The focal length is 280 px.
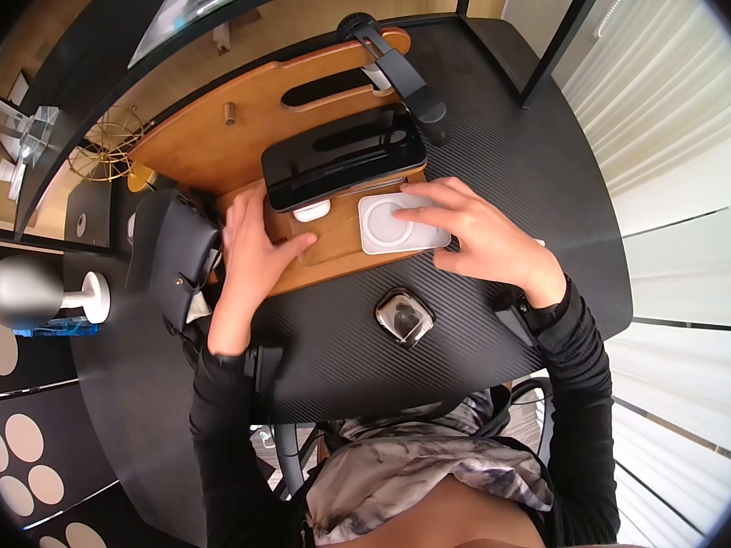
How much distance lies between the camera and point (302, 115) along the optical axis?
226 millimetres

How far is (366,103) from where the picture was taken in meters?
0.236

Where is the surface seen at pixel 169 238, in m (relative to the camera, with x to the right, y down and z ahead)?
(-0.217, -0.039, 0.253)

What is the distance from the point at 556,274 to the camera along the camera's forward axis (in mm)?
207

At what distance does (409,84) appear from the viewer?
0.171 metres

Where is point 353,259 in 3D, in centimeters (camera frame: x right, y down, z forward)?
(-1.3, -1.6, 31.2)

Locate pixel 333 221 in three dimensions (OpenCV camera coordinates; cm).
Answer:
(-3.7, -6.1, 31.6)

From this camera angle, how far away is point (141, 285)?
10.79 inches

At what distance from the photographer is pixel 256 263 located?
0.842ft

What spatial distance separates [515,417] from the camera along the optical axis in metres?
0.996

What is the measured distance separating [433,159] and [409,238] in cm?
11.7

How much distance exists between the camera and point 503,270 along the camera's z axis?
0.220 meters

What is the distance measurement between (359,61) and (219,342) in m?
0.286

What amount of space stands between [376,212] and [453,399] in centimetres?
30.2

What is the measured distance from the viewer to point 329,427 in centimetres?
48.7

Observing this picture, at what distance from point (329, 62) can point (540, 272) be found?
0.797ft

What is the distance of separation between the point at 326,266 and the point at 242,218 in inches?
4.27
